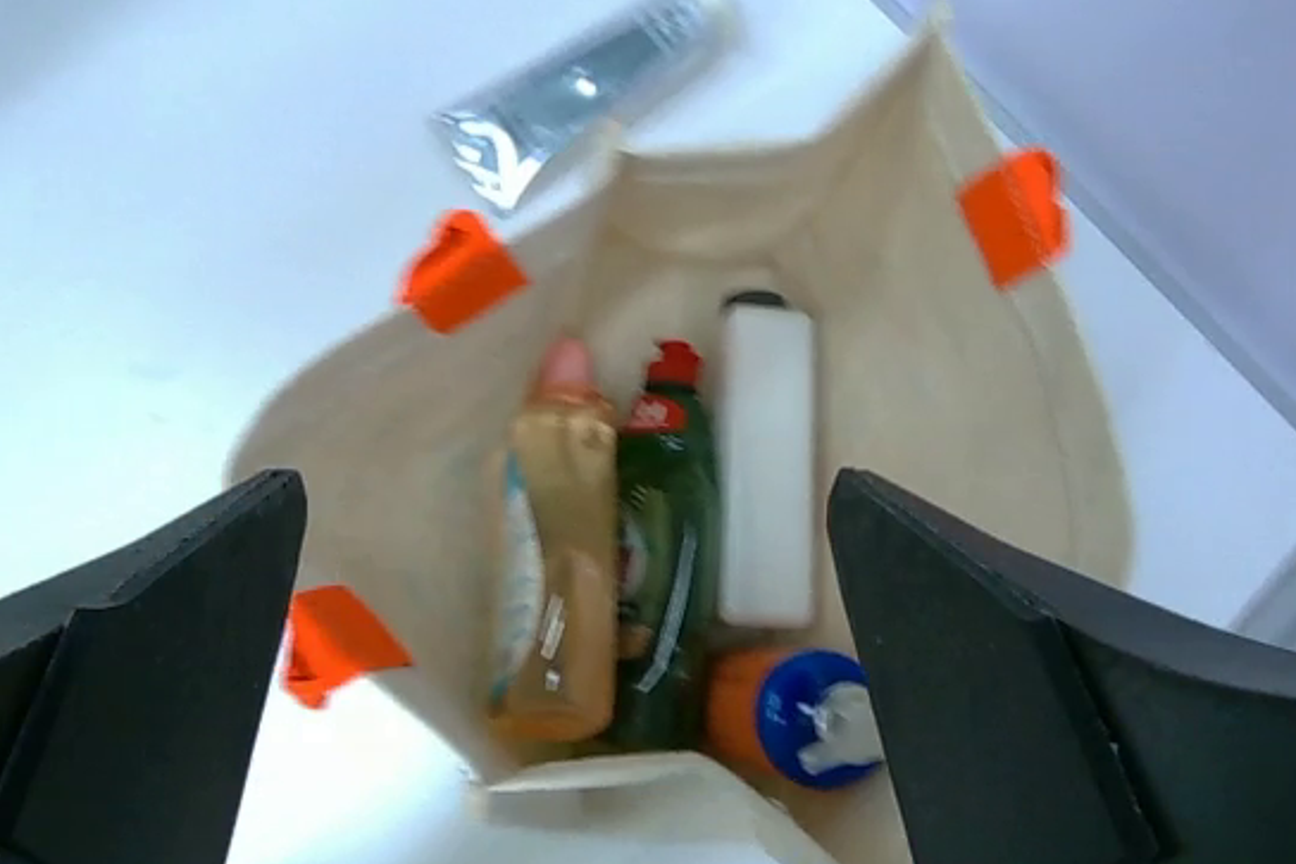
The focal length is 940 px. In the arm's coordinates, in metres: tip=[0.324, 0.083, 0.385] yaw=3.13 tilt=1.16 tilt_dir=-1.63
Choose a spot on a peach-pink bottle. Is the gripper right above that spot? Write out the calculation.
Peach-pink bottle: at (561, 589)
Spot straight below the gripper: (501, 603)
Gap right in the image ≈ 0.024 m
Gap up in the image ≈ 0.001 m
Image right, in the arm's axes = (cos(yaw), sin(yaw)) = (cos(3.13), sin(3.13)) = (-1.000, 0.012)
Image up, in the arm's axes = (-sin(yaw), cos(yaw)) = (-0.012, -1.000)
Move = gap right × image right + gap up × image up = 0.024 × (-1.000, 0.012) + 0.001 × (-0.012, -1.000) = (-0.024, -0.001) m
Target = tip + move = (0.324, 0.083) + (-0.024, -0.001) = (0.300, 0.082) m
Length of the move = √((-0.024)² + (-0.001)²) = 0.024 m
Lined up (within 0.02 m)? 0.024 ≥ 0.02, so no
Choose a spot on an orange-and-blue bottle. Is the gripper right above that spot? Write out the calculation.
Orange-and-blue bottle: at (804, 717)
Spot straight below the gripper: (501, 603)
Gap right in the image ≈ 0.120 m
Gap up in the image ≈ -0.053 m
Image right, in the arm's axes = (cos(yaw), sin(yaw)) = (cos(3.13), sin(3.13)) = (-1.000, 0.012)
Image up, in the arm's axes = (-sin(yaw), cos(yaw)) = (-0.012, -1.000)
Move = gap right × image right + gap up × image up = 0.120 × (-1.000, 0.012) + (-0.053) × (-0.012, -1.000) = (-0.119, 0.054) m
Target = tip + move = (0.324, 0.083) + (-0.119, 0.054) = (0.205, 0.137) m
Length of the move = √((-0.119)² + 0.054²) = 0.131 m
Lined up (within 0.02 m)? 0.131 ≥ 0.02, so no
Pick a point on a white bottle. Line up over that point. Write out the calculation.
White bottle: at (768, 470)
Spot straight below the gripper: (501, 603)
Gap right in the image ≈ 0.125 m
Gap up in the image ≈ 0.057 m
Image right, in the arm's axes = (cos(yaw), sin(yaw)) = (cos(3.13), sin(3.13)) = (-1.000, 0.012)
Image up, in the arm's axes = (-sin(yaw), cos(yaw)) = (-0.012, -1.000)
Move = gap right × image right + gap up × image up = 0.125 × (-1.000, 0.012) + 0.057 × (-0.012, -1.000) = (-0.126, -0.056) m
Target = tip + move = (0.324, 0.083) + (-0.126, -0.056) = (0.198, 0.027) m
Length of the move = √((-0.126)² + (-0.056)²) = 0.138 m
Lined up before the move (within 0.02 m)? 0.138 ≥ 0.02, so no
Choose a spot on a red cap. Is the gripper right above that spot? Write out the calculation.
Red cap: at (677, 365)
Spot straight below the gripper: (501, 603)
Gap right in the image ≈ 0.088 m
Gap up in the image ≈ 0.115 m
Image right, in the arm's axes = (cos(yaw), sin(yaw)) = (cos(3.13), sin(3.13)) = (-1.000, 0.012)
Image up, in the arm's axes = (-sin(yaw), cos(yaw)) = (-0.012, -1.000)
Move = gap right × image right + gap up × image up = 0.088 × (-1.000, 0.012) + 0.115 × (-0.012, -1.000) = (-0.089, -0.114) m
Target = tip + move = (0.324, 0.083) + (-0.089, -0.114) = (0.235, -0.031) m
Length of the move = √((-0.089)² + (-0.114)²) = 0.145 m
Lined up (within 0.02 m)? 0.145 ≥ 0.02, so no
